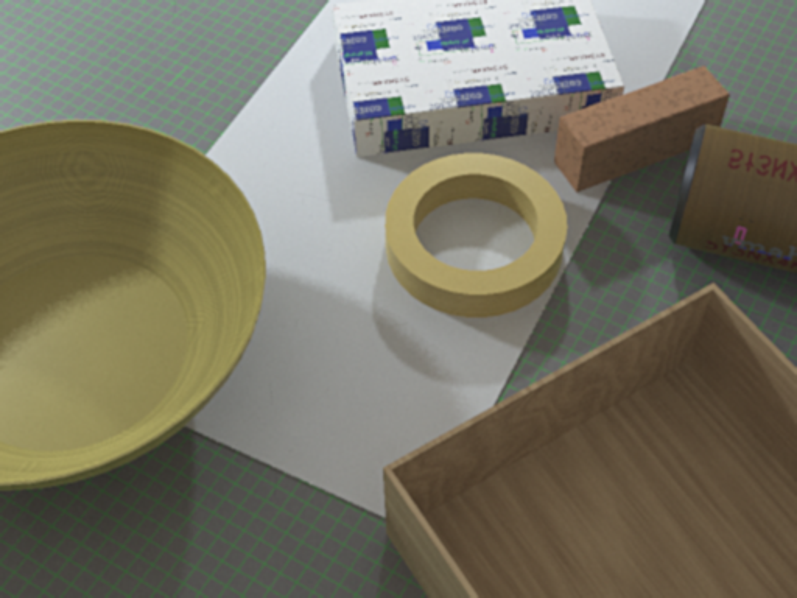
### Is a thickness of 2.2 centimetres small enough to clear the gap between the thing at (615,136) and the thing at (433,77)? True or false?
false

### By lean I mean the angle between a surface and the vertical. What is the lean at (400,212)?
about 90°

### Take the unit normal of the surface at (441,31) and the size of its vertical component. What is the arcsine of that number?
about 90°

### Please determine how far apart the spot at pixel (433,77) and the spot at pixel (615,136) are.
about 12.8 centimetres

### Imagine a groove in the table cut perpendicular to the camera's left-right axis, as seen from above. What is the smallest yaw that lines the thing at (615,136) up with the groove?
about 66°

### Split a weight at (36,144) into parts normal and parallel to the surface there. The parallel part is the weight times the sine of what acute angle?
about 66°

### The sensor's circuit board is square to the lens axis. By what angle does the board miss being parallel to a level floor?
about 36°

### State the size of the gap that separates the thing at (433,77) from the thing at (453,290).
about 3.0 centimetres

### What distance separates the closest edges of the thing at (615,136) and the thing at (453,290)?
about 2.4 centimetres

